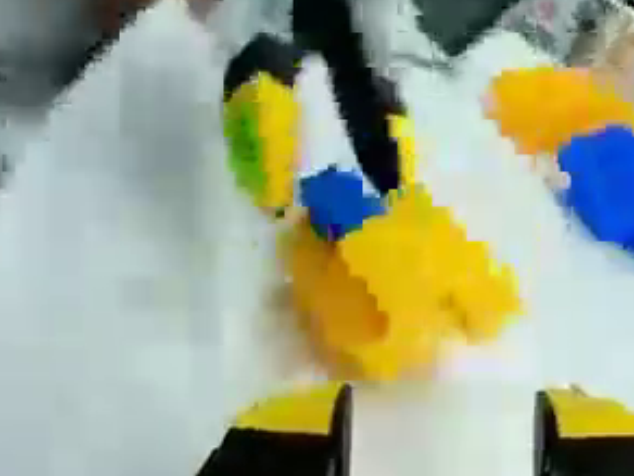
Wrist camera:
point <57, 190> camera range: 21.7 cm.
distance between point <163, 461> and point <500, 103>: 51.0 cm.
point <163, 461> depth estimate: 13.3 cm.
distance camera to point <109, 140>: 26.8 cm.
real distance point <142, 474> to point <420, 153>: 34.6 cm.
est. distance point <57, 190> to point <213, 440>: 15.3 cm.
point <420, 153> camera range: 39.8 cm.
